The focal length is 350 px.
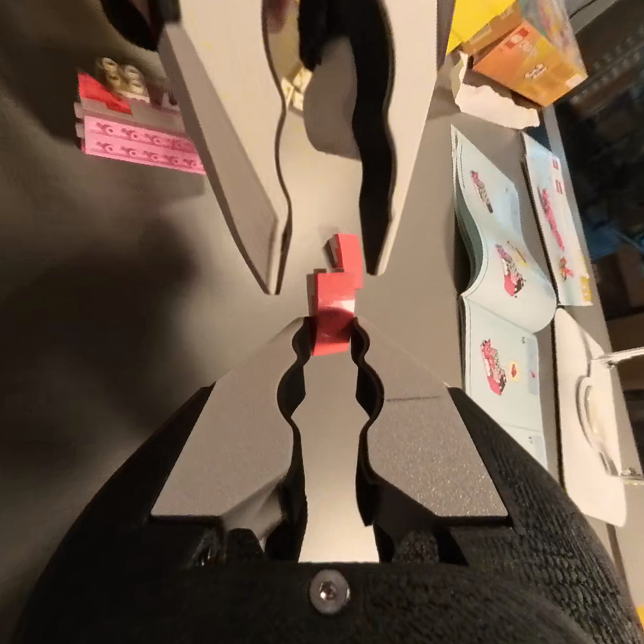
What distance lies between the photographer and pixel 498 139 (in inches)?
16.99

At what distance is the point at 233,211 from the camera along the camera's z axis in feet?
0.319

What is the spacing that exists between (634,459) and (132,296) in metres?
0.627

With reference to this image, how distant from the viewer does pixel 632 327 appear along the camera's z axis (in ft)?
7.263

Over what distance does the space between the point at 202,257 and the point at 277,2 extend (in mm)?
98

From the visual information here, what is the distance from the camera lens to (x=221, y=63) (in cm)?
8.3

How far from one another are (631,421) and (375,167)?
11.767ft

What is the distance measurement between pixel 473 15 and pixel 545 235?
0.260m

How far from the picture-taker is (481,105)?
0.402 meters

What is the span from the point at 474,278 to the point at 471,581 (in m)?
0.268

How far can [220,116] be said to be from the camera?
0.086 meters

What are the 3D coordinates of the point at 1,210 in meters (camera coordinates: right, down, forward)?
(-0.113, -0.038, 0.130)

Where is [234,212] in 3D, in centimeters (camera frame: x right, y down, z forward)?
(-2.3, -2.9, 9.7)

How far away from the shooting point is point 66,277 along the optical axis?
13.5cm

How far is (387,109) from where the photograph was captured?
10.8 cm

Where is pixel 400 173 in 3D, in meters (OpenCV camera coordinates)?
(0.025, -0.047, 0.115)

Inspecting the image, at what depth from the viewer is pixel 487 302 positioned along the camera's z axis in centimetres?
30.1

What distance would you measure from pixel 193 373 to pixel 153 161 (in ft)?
0.300
